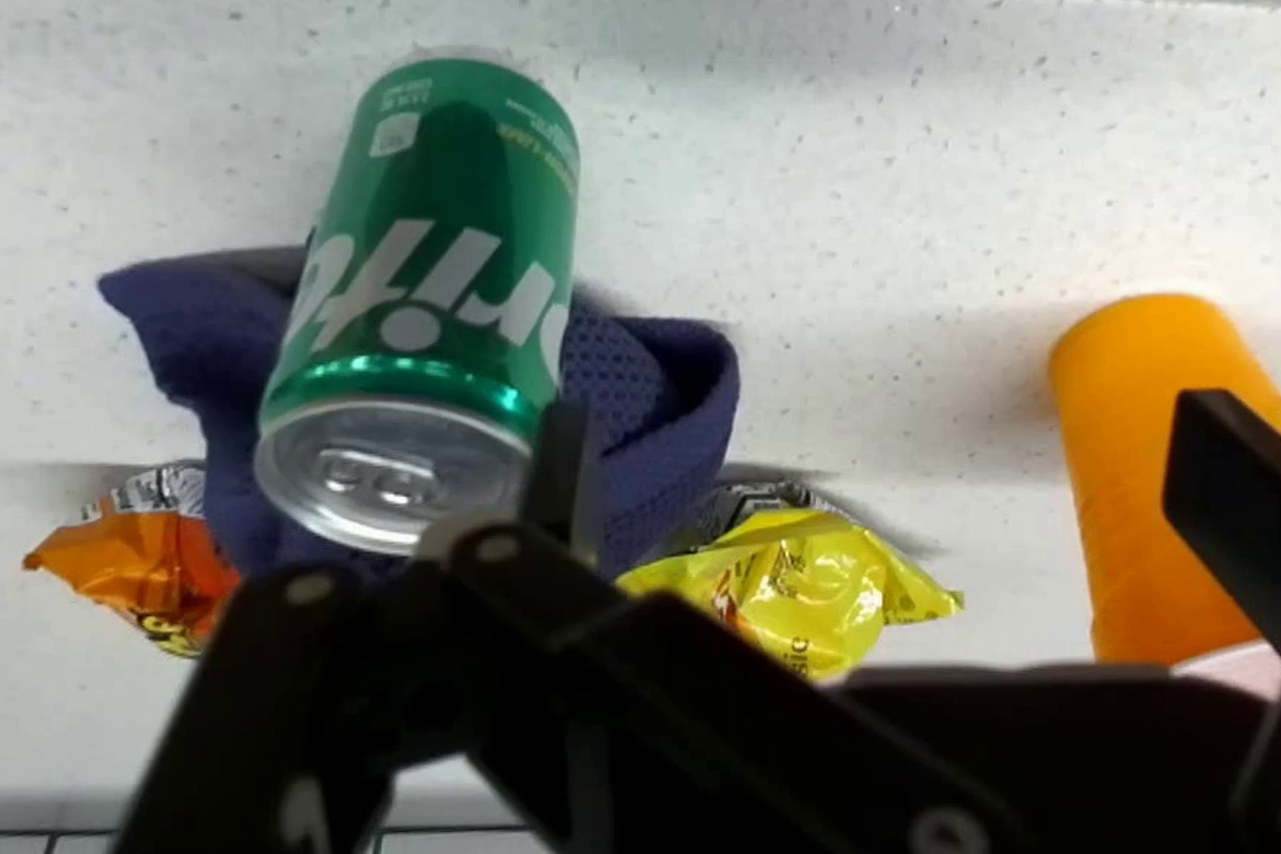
how wide the green Sprite can is?
A. 1.5 inches
B. 1.0 inches
C. 2.1 inches
Answer: C.
Which lies at a shorter distance from the camera: the dark blue cloth or the yellow chip bag at (799, 579)?
A. the yellow chip bag
B. the dark blue cloth
Answer: B.
depth from camera for the green Sprite can
A. 22.2 inches
B. 7.5 inches
C. 15.5 inches
D. 10.8 inches
Answer: B.
How far does the green Sprite can extend at its longest?
A. 7.5 inches
B. 12.7 inches
C. 2.6 inches
D. 4.4 inches
Answer: D.
